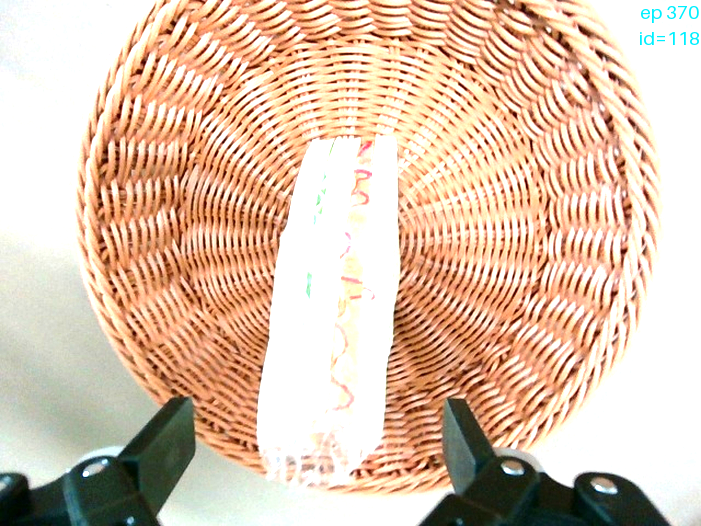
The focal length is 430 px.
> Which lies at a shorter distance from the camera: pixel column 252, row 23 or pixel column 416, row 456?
pixel column 252, row 23
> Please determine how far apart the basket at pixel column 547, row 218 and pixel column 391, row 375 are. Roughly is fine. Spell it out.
one hundred thirty-seven millimetres
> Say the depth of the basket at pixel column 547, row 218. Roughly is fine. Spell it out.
two hundred forty-three millimetres
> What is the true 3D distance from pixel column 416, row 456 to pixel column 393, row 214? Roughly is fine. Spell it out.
one hundred forty-nine millimetres
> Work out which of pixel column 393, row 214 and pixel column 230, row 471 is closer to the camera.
pixel column 393, row 214
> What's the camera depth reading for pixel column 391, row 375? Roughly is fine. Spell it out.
two hundred eighty-two millimetres
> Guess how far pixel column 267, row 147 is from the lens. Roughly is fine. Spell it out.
two hundred fifty millimetres
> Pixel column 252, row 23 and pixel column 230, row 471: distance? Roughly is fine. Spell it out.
three hundred millimetres
